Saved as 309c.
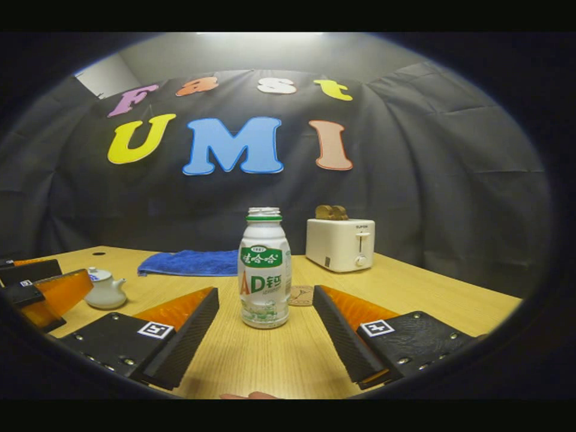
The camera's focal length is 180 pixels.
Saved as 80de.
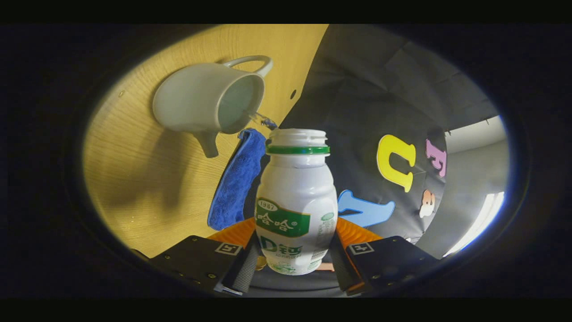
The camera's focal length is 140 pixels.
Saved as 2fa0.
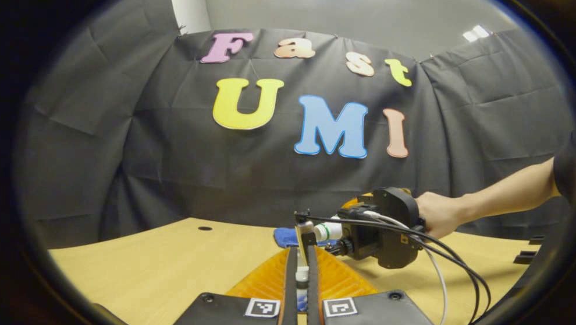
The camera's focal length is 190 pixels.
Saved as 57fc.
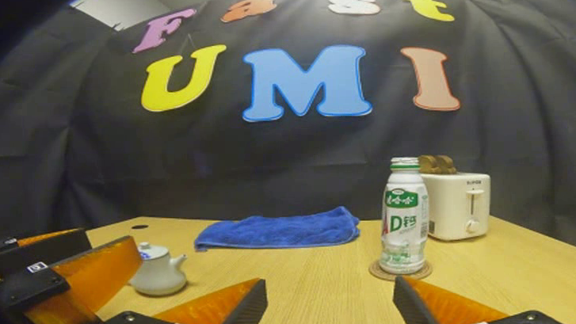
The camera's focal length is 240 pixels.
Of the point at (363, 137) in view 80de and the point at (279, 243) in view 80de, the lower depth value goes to the point at (279, 243) in view 80de.
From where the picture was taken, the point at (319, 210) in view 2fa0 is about 83.0 centimetres away.
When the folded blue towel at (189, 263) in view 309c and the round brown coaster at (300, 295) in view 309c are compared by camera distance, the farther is the folded blue towel.
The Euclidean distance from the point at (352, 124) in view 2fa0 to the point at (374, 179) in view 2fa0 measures 33.4 centimetres.
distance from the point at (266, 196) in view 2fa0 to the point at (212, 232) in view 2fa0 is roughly 30.1 centimetres
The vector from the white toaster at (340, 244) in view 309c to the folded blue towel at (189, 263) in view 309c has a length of 38.7 centimetres.
